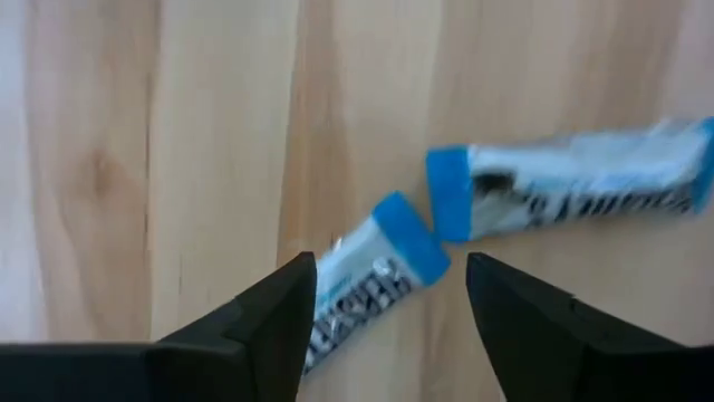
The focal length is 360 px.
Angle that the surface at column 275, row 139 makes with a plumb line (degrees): 90
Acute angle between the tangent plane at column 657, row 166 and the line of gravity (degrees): 63
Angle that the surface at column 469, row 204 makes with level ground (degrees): 23
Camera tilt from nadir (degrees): 7
